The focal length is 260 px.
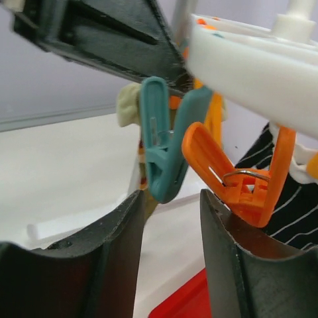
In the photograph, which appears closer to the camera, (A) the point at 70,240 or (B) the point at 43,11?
(A) the point at 70,240

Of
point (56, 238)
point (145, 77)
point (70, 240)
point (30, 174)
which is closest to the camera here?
point (70, 240)

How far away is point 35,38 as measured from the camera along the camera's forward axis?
0.138 metres

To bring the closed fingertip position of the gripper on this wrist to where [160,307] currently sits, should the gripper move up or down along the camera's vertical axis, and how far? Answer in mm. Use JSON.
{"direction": "down", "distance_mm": 177}

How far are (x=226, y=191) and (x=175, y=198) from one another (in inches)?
16.87

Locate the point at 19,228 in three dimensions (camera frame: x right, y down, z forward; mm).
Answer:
(-235, 117, 453)

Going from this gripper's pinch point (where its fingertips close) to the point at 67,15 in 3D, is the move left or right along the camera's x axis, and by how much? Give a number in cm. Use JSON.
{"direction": "left", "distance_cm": 5.4}

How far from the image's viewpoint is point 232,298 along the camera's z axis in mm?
67

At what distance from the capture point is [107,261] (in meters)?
0.067

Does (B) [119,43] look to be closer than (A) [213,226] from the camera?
No

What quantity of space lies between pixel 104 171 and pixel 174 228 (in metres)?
0.196

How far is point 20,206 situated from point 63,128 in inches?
9.13

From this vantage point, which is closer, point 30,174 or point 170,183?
point 170,183

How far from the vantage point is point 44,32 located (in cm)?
13.1

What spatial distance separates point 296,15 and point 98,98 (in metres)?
0.712

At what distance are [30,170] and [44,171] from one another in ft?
0.090

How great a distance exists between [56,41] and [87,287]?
121mm

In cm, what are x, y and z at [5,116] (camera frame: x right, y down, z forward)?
(-38.1, -10.4, 67.1)

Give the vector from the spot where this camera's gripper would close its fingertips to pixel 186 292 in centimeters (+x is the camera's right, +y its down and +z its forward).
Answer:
(3.2, 16.9, 21.7)

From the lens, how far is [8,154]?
1.821 feet

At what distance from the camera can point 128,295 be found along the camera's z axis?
0.096 meters

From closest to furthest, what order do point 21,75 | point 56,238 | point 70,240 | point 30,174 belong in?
1. point 70,240
2. point 56,238
3. point 30,174
4. point 21,75

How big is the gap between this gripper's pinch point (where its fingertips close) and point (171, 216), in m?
0.402

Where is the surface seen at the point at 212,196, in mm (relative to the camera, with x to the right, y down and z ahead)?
(27, 19, 129)

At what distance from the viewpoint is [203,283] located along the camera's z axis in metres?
0.404

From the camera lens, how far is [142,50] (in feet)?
0.493

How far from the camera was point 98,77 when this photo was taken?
2.470 ft
